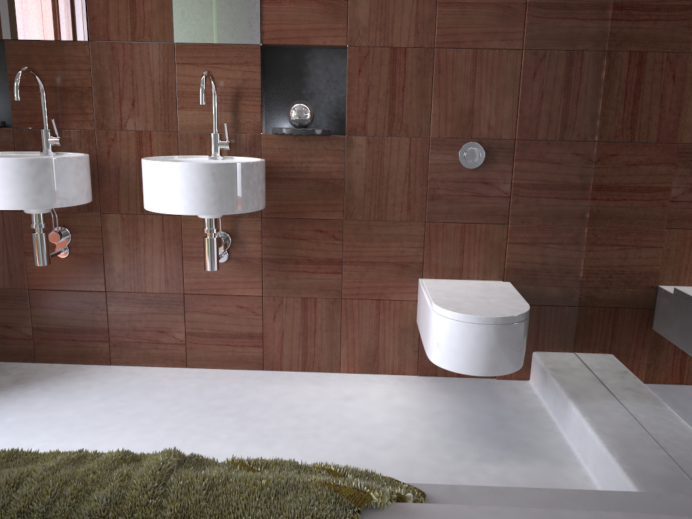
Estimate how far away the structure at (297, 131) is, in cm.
224.8
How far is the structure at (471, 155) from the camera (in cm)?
222.4
